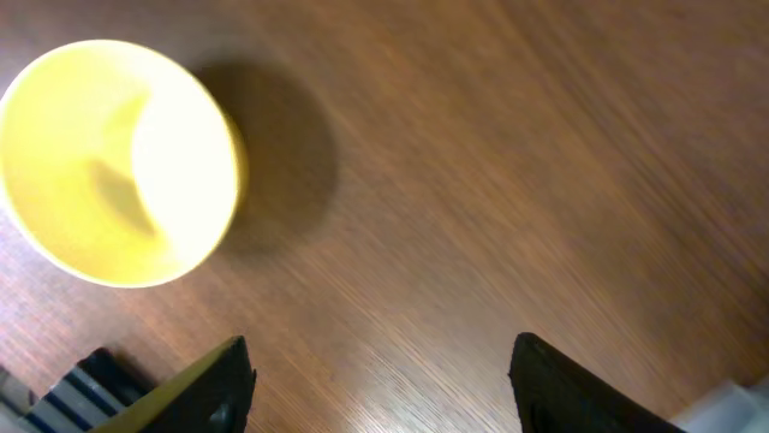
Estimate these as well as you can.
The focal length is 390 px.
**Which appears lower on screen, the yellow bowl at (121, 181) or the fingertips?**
The fingertips.

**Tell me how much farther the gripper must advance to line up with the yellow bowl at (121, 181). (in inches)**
About 5.9 inches.

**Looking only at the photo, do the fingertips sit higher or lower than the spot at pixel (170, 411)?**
Higher.

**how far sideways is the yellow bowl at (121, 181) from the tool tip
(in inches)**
Left 6.3 inches.

